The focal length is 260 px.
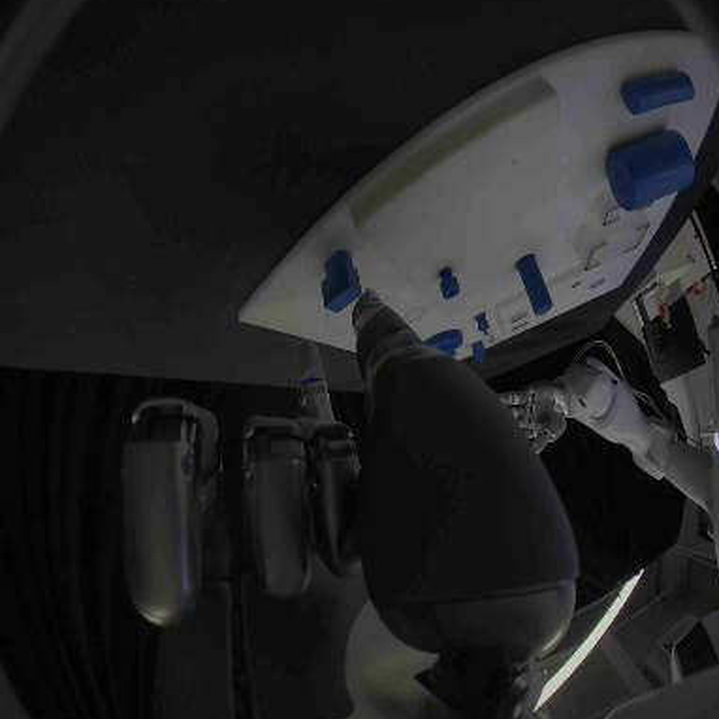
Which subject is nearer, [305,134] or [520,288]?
[305,134]

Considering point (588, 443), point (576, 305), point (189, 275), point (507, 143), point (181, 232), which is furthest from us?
point (588, 443)

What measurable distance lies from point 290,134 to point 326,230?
49 mm

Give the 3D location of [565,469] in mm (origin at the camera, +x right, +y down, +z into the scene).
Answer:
(931, 377, 860)

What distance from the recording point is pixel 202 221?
0.114 metres

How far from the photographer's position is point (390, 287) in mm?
200

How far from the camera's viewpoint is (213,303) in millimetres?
170

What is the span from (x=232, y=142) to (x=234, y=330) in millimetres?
140

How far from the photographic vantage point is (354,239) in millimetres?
147

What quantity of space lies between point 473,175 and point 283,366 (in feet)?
0.828

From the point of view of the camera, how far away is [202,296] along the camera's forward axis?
15.9 cm

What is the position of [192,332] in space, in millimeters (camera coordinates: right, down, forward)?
(-141, -21, 189)

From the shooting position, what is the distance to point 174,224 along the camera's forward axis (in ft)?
0.356

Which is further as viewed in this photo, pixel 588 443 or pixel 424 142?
pixel 588 443

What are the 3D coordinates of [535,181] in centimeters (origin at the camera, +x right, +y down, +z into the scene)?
(9.3, -8.0, 10.5)

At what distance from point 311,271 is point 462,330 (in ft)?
0.765

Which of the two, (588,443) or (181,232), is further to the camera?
(588,443)

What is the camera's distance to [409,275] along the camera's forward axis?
16.6 centimetres

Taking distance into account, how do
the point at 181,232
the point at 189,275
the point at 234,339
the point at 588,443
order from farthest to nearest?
the point at 588,443 → the point at 234,339 → the point at 189,275 → the point at 181,232

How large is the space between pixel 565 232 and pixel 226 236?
0.839ft

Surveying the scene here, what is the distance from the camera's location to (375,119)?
9.5cm

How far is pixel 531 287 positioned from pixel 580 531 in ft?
3.934

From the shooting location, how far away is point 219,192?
105mm
